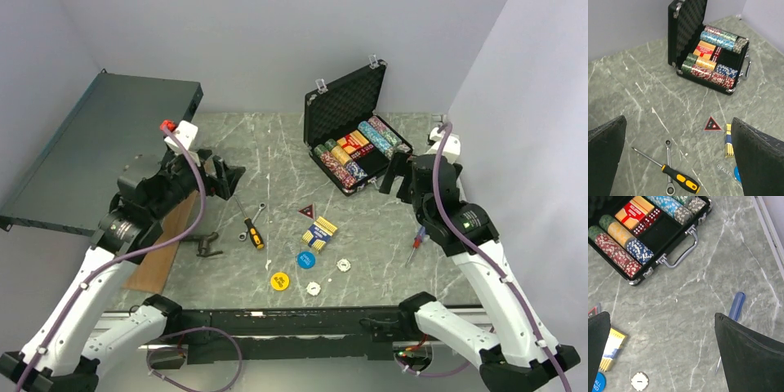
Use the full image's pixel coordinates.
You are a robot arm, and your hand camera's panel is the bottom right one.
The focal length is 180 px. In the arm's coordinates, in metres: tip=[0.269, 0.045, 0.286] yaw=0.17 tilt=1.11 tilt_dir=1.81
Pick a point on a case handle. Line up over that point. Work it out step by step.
Case handle: at (684, 256)
Where the gripper would land: (682, 329)
Gap right in the image ≈ 0.008 m
Gap up in the image ≈ 0.182 m
Image right, in the arm's axes = (cos(yaw), sin(yaw)) = (cos(0.17), sin(0.17)) = (0.986, 0.169)
Image up, in the arm's axes = (-sin(yaw), cos(yaw)) = (-0.169, 0.986)
Move = gap right * image right + gap up * image up = 0.008 * (0.986, 0.169) + 0.182 * (-0.169, 0.986) = (-0.023, 0.181) m
New position = tip + move = (0.269, 0.045) + (-0.023, 0.181) = (0.246, 0.226) m
Length of the move = sqrt((-0.023)^2 + 0.181^2) = 0.182 m
Lined up before the move (within 0.02 m)? 0.182 >= 0.02, so no
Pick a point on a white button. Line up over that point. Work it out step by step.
White button: at (639, 380)
Where the gripper would land: (682, 329)
Gap right in the image ≈ -0.099 m
Gap up in the image ≈ -0.116 m
Image right, in the arm's axes = (cos(yaw), sin(yaw)) = (cos(0.17), sin(0.17)) = (0.986, 0.169)
Image up, in the arm's axes = (-sin(yaw), cos(yaw)) = (-0.169, 0.986)
Move = gap right * image right + gap up * image up = -0.099 * (0.986, 0.169) + (-0.116) * (-0.169, 0.986) = (-0.078, -0.131) m
New position = tip + move = (0.269, 0.045) + (-0.078, -0.131) = (0.191, -0.086) m
Length of the move = sqrt((-0.078)^2 + (-0.131)^2) = 0.152 m
Lined up before the move (within 0.02 m)? 0.152 >= 0.02, so no
